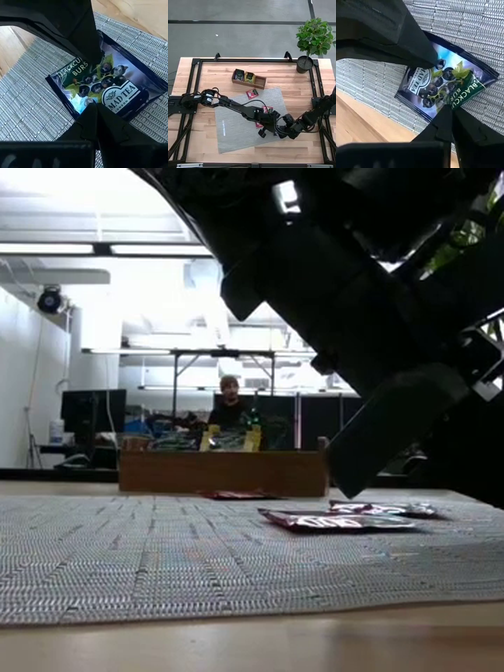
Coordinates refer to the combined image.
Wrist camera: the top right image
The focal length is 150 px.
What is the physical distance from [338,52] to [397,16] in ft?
0.148

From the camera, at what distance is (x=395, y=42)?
0.093 meters

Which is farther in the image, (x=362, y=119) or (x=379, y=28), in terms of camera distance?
(x=362, y=119)

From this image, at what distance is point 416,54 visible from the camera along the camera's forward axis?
0.344 ft

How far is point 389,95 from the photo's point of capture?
0.158 meters

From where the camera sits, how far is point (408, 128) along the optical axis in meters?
0.152

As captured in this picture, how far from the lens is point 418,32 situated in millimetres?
108

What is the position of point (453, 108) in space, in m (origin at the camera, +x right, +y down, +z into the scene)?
(0.022, 0.016, 0.098)

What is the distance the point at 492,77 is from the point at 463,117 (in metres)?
0.033

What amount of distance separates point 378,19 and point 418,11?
45 millimetres

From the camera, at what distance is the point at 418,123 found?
0.465 ft

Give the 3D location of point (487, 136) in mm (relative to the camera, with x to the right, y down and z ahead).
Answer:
(27, 21, 58)

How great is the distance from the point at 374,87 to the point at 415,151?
0.143 metres

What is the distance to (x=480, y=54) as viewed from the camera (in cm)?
9.4

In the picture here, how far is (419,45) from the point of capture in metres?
0.107

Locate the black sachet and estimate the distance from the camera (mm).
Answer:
[443, 81], 107 mm

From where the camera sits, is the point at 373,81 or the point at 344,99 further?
the point at 344,99

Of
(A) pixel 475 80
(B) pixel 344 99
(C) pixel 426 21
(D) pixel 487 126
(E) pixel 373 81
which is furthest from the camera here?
(B) pixel 344 99
